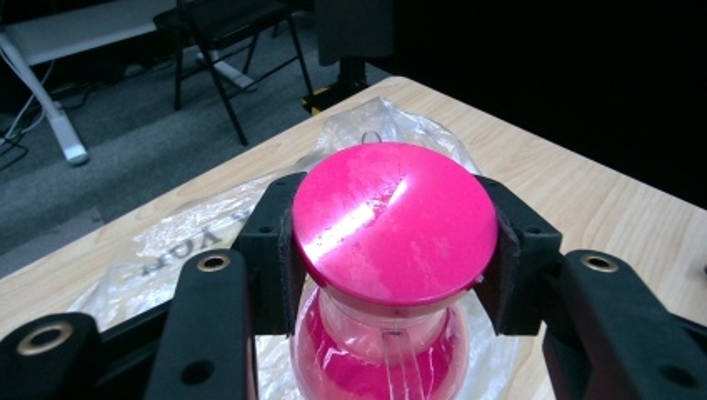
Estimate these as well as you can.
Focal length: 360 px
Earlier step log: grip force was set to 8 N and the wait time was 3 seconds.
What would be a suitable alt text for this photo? A gripper grasping a pink-topped container over a wooden tabletop.
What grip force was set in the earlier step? 8 N
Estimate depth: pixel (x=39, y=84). 150.6 cm
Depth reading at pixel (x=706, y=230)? 36.3 cm
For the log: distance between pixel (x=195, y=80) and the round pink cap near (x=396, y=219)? 205.7 cm
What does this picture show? A black two-fingered gripper holds a clear container by its round pink lid above a light wooden table with a plastic bag on it, with a dark folding chair in the background.
